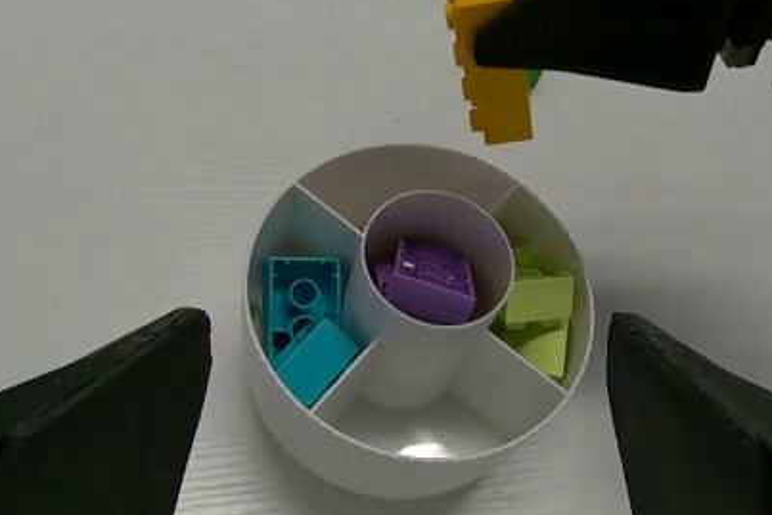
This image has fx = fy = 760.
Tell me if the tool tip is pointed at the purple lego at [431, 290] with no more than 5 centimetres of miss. No
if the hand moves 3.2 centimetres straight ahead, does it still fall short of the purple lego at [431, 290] Yes
